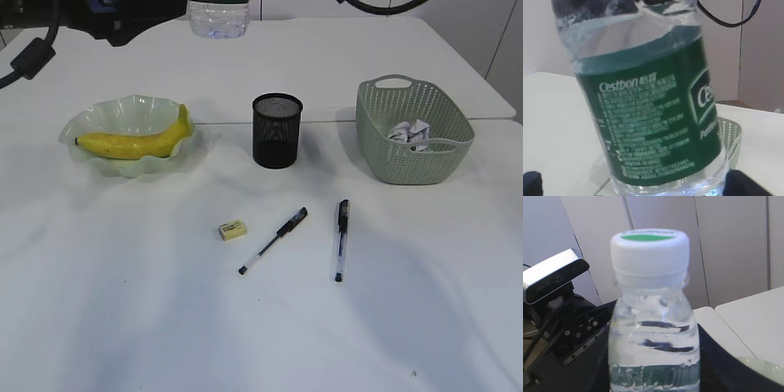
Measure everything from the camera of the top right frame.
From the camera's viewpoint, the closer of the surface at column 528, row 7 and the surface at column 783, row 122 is the surface at column 783, row 122.
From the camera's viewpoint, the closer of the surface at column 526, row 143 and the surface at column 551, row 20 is the surface at column 526, row 143.
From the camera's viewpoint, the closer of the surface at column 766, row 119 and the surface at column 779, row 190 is the surface at column 779, row 190.
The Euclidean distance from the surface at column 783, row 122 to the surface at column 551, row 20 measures 848 mm.
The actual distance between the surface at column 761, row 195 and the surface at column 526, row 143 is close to 744 mm.
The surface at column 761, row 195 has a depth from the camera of 100 mm.
